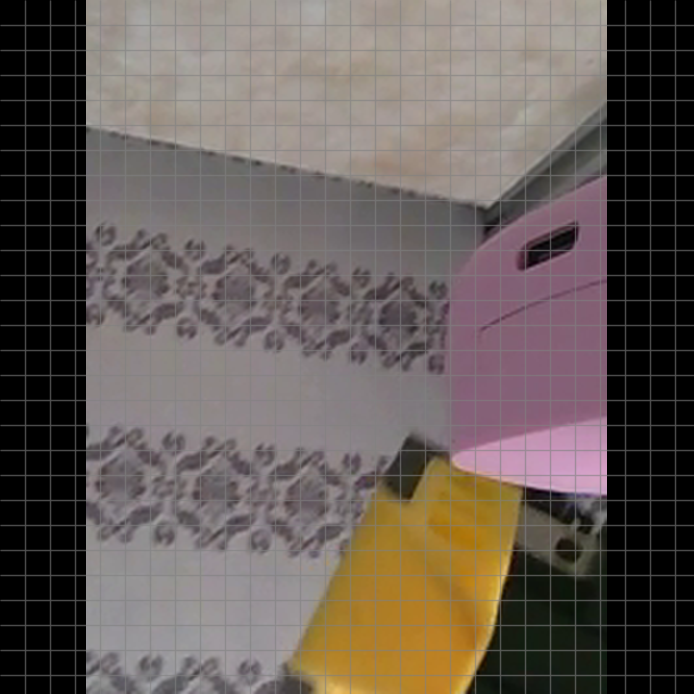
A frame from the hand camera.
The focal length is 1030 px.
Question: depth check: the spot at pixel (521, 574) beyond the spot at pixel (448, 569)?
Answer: Yes.

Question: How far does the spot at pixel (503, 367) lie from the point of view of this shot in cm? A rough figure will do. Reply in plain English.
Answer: Maybe 10cm.

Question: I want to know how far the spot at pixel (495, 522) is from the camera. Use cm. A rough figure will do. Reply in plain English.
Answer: 19cm from the camera.

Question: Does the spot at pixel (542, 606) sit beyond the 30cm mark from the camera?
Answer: No.

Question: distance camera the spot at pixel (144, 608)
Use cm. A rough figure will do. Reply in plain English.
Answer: I'd say 64cm.

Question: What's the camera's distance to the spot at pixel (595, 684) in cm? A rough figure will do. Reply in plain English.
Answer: It's roughly 22cm from the lens.

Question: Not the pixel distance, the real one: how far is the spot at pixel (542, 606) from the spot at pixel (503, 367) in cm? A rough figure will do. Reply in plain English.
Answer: Estimated: 14cm.

